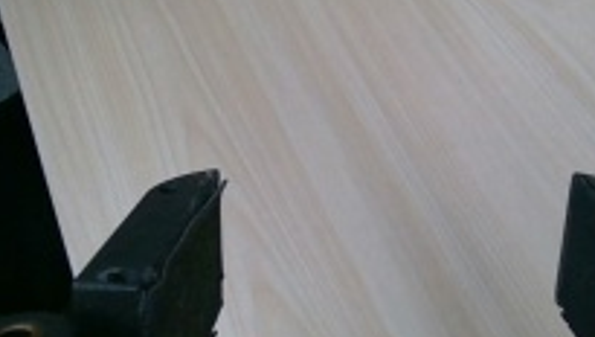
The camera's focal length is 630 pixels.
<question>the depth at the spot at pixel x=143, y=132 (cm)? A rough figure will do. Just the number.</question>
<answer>29</answer>
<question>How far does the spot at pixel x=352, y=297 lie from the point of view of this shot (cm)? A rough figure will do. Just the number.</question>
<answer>24</answer>
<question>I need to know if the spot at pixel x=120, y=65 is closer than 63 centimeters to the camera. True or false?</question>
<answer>True</answer>
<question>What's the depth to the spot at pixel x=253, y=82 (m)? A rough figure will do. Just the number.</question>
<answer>0.29</answer>
